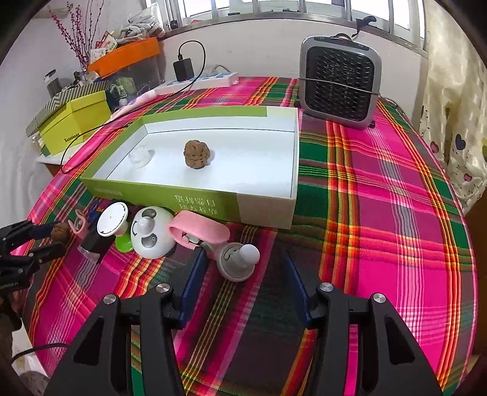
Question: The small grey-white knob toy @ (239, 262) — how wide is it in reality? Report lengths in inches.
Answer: About 1.0 inches.

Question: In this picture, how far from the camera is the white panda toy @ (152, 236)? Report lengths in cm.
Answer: About 12.8 centimetres.

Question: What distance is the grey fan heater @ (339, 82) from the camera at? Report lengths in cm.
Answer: About 18.3 centimetres.

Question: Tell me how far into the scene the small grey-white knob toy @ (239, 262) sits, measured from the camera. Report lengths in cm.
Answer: About 10.5 centimetres.

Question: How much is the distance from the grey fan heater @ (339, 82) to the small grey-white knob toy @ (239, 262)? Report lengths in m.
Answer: About 0.246 metres.

